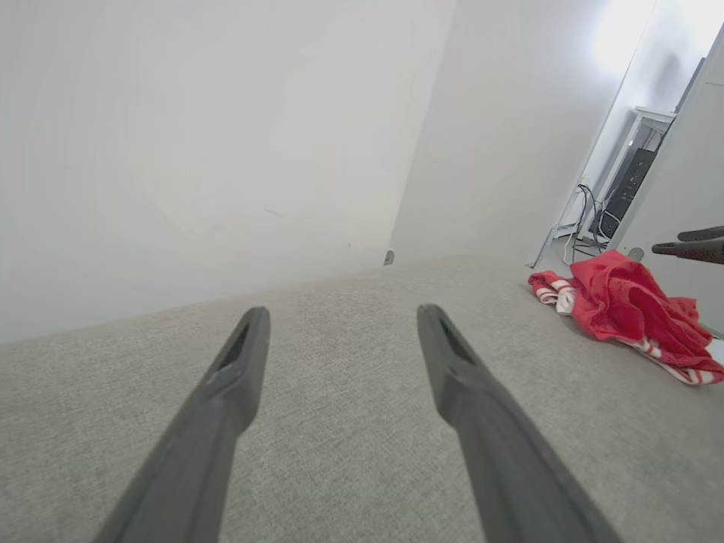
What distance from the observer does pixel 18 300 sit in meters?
0.327

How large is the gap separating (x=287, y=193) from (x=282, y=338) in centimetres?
28.4

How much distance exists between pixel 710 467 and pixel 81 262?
1.811 ft

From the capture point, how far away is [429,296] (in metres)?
0.373

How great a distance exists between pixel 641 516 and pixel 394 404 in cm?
14.4

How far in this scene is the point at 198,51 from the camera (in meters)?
0.352

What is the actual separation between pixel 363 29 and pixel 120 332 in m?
0.445

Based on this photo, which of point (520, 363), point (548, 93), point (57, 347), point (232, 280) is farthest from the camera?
point (548, 93)

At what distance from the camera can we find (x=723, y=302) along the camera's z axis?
3.741 feet

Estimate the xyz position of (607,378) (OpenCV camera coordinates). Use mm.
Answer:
(207, 91, 308)

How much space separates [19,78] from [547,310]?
0.529m

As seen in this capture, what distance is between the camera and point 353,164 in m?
0.552

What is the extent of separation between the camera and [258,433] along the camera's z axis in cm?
18.0

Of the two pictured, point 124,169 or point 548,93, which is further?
point 548,93

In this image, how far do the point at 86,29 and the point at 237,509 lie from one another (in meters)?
0.371

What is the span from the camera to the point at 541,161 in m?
1.136

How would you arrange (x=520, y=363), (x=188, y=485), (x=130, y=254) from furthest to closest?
1. (x=130, y=254)
2. (x=520, y=363)
3. (x=188, y=485)

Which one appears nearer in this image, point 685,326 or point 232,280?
point 685,326

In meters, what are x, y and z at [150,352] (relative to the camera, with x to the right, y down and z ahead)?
(-0.130, 0.050, 0.218)

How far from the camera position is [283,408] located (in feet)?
0.648

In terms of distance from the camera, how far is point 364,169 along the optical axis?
0.571 m

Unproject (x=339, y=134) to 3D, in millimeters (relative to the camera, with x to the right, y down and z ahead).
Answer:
(-31, -187, 512)

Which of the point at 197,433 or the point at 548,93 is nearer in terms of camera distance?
the point at 197,433
